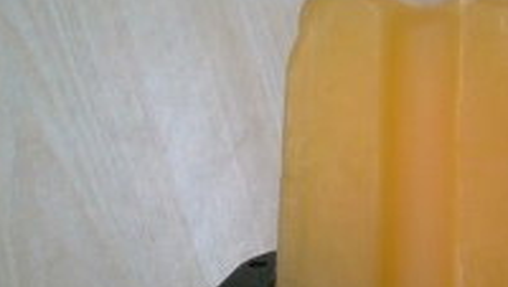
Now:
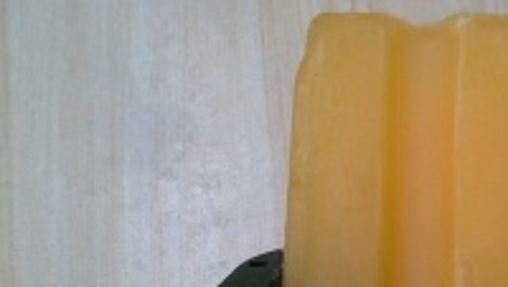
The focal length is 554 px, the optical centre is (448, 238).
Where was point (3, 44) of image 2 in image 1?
out of view
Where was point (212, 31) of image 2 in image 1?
out of view
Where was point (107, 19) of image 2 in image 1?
out of view
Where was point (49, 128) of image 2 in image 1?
out of view
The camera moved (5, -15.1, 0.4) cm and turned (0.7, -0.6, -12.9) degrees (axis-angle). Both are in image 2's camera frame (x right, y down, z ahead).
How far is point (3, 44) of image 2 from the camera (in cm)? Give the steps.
Match in image 1: out of view, so can't triangulate
Depth ≈ 18.4 cm
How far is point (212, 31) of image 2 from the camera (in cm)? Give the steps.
Match in image 1: out of view, so can't triangulate
Depth ≈ 18.7 cm
